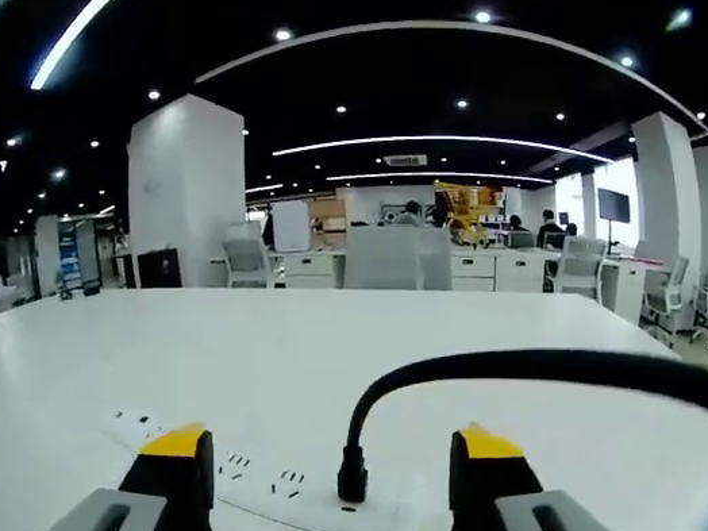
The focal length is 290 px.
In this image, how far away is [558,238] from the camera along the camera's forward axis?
3179 mm

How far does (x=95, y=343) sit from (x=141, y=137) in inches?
123.86

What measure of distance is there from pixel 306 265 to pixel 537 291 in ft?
5.698

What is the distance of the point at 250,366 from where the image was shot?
30.8cm

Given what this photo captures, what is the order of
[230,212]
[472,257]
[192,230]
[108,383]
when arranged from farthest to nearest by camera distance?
[230,212] > [192,230] > [472,257] > [108,383]

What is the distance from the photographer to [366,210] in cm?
532.2

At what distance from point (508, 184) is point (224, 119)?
541.2 centimetres

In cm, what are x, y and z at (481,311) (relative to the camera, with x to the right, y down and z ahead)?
(24.7, 8.2, 50.6)

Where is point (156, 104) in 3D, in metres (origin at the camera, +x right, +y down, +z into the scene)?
(-2.211, -1.978, 2.343)

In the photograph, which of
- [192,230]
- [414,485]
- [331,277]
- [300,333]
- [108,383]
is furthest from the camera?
[192,230]

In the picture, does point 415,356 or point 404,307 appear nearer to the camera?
point 415,356

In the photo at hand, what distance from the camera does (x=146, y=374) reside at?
26.6 centimetres

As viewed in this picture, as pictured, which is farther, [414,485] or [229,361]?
[229,361]

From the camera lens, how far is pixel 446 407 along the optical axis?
0.220 metres

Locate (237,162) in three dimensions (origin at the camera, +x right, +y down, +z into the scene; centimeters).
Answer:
(-135.4, -125.9, 305.1)

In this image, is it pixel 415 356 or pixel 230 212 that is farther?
pixel 230 212

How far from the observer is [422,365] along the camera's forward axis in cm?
7.8

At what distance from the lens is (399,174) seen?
514.3cm

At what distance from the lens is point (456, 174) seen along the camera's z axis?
5.335 m

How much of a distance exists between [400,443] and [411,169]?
544.1cm

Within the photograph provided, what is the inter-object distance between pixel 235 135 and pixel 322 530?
361.7cm

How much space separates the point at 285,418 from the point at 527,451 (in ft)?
0.652

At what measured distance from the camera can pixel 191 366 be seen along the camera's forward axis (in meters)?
0.298
